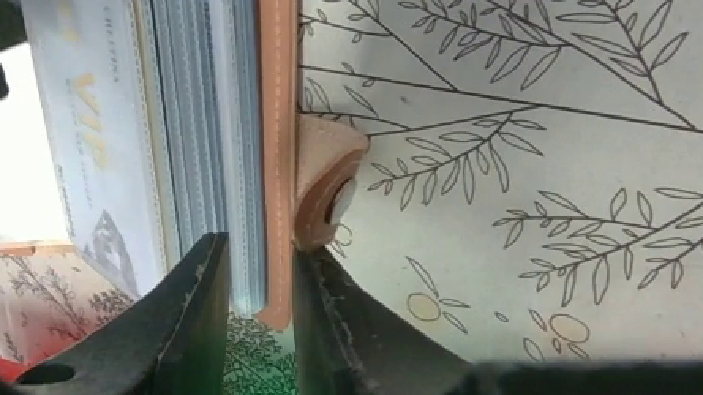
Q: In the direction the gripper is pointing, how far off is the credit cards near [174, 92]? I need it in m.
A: 0.039 m
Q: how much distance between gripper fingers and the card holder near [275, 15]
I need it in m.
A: 0.053 m
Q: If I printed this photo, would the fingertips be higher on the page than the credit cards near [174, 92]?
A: No
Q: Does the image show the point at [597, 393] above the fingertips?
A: No
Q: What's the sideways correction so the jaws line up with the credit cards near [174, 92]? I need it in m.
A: Left by 0.021 m
